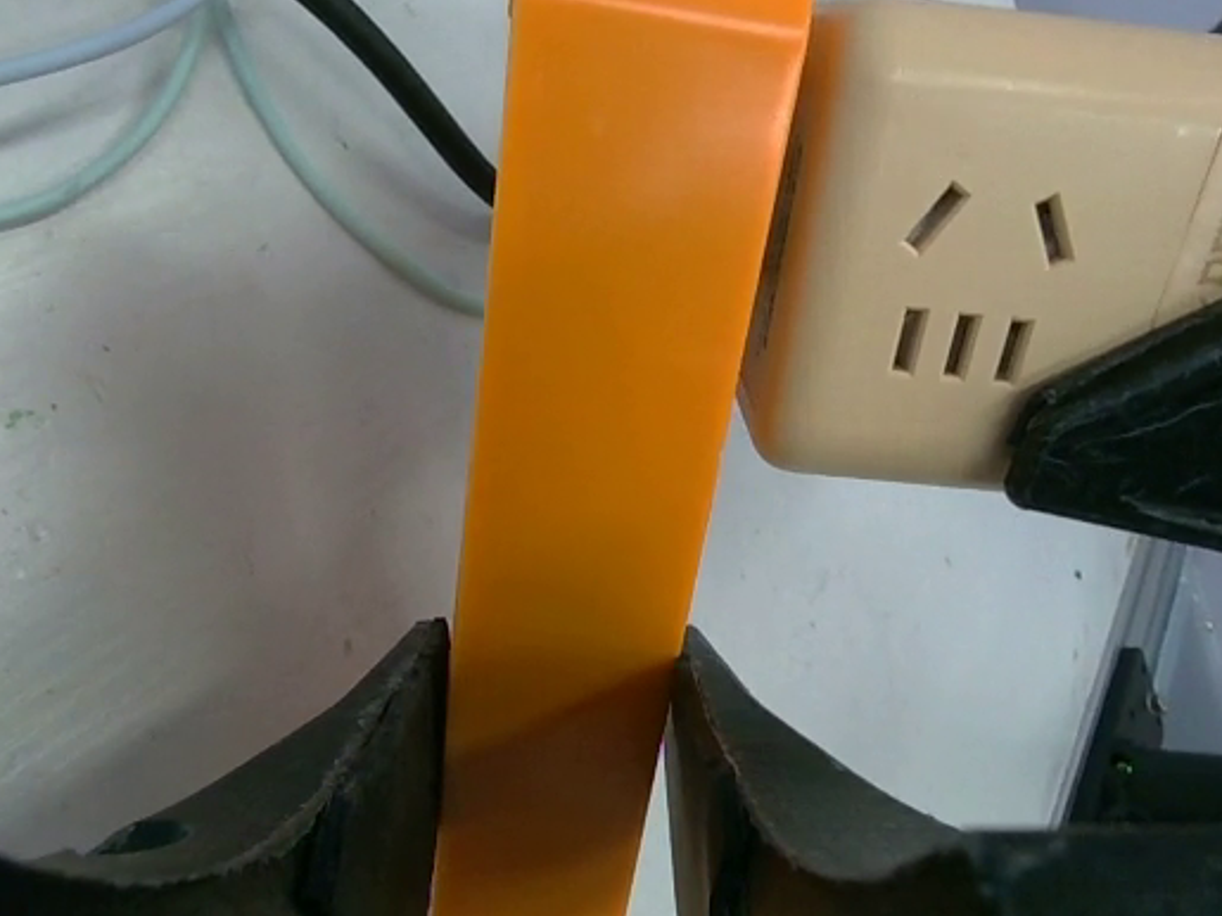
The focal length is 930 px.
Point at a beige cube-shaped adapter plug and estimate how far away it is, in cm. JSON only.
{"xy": [1002, 243], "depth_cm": 10.4}
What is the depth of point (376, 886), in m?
0.09
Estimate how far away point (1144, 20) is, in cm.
54.8
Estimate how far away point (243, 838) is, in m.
0.07
